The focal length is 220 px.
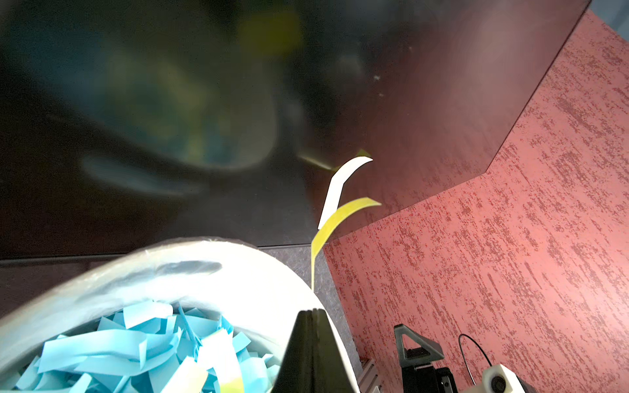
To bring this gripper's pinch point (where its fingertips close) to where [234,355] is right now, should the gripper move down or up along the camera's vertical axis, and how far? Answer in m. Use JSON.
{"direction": "down", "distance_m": 0.084}

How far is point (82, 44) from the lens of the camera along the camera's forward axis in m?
0.061

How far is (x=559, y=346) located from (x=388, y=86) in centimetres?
79.9

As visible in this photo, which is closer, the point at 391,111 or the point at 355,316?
the point at 391,111

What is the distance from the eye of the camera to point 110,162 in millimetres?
101

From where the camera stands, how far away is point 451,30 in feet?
0.320

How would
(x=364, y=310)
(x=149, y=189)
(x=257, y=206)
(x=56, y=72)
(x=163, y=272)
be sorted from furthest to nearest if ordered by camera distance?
(x=364, y=310), (x=257, y=206), (x=163, y=272), (x=149, y=189), (x=56, y=72)

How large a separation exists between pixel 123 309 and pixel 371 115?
0.232 m

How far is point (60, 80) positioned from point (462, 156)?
0.329 metres

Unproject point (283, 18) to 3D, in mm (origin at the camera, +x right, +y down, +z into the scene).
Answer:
(-9, -54, 72)

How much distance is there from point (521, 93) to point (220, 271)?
0.283 meters

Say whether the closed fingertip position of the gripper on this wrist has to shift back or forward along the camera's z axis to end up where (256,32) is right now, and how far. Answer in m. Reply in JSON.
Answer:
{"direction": "back", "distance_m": 0.022}

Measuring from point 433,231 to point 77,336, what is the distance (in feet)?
2.540

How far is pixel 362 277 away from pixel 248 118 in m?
0.805

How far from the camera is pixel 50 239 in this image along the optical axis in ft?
0.461

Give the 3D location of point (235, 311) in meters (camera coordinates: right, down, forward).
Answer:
(-0.084, 0.119, 0.240)

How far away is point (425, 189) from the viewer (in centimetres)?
36.4

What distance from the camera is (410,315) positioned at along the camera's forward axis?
2.332ft

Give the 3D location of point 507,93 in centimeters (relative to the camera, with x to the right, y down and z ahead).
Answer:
(14.8, -7.2, 16.7)

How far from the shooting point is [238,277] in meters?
0.204

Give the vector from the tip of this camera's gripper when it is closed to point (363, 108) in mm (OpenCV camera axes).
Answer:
(29, -96, 31)

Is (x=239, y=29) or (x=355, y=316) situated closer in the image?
(x=239, y=29)

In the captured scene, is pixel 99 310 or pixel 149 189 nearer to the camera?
pixel 149 189

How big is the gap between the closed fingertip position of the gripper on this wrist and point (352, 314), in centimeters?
82.2

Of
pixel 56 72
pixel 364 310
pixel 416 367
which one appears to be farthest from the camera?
pixel 364 310

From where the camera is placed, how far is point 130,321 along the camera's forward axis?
6.78 inches

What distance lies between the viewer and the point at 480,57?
120 millimetres
